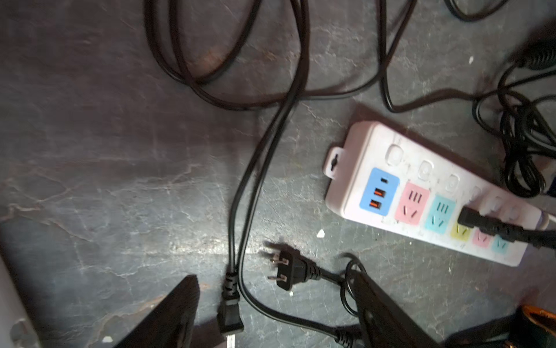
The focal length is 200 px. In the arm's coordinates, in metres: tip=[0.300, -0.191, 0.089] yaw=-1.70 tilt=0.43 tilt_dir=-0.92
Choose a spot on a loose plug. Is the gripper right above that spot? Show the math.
Loose plug: at (284, 269)
Where the gripper would land: (249, 221)
Offset right in the picture ≈ 0.029 m
Offset up in the picture ≈ -0.043 m
Picture right, in the arm's axes = (cos(yaw), sin(yaw)) = (cos(-1.70), sin(-1.70)) = (-0.129, -0.992)
Picture up, in the arm's axes = (-sin(yaw), cos(yaw)) = (0.992, -0.129)
Move = offset right × picture right + offset up × picture up = 0.029 × (-0.129, -0.992) + (-0.043) × (0.992, -0.129) = (-0.046, -0.023) m
Target = tip + move = (0.300, -0.191) + (-0.046, -0.023) = (0.254, -0.214) m
Distance to move = √((-0.046)² + (-0.023)²) = 0.051 m
Lined up (within 0.02 m)? 0.051 ≥ 0.02, so no
